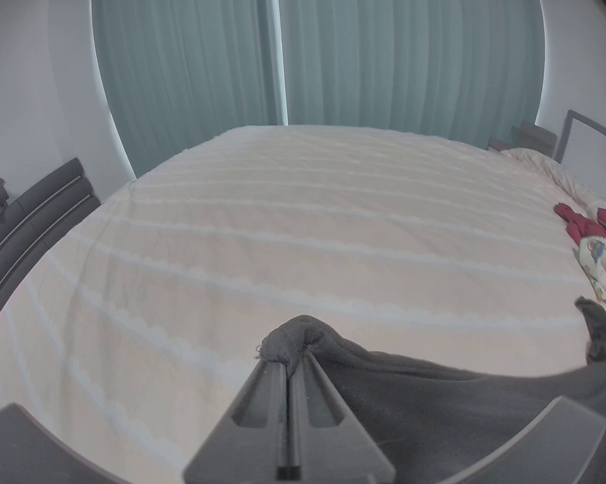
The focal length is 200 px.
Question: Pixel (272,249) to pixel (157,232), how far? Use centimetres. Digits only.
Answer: 19

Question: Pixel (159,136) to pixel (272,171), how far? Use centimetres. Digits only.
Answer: 158

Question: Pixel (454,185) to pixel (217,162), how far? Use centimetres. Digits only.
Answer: 59

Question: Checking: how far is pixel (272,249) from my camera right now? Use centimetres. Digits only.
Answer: 22

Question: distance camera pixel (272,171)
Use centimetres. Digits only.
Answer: 41

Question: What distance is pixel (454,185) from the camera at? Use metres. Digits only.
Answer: 0.37

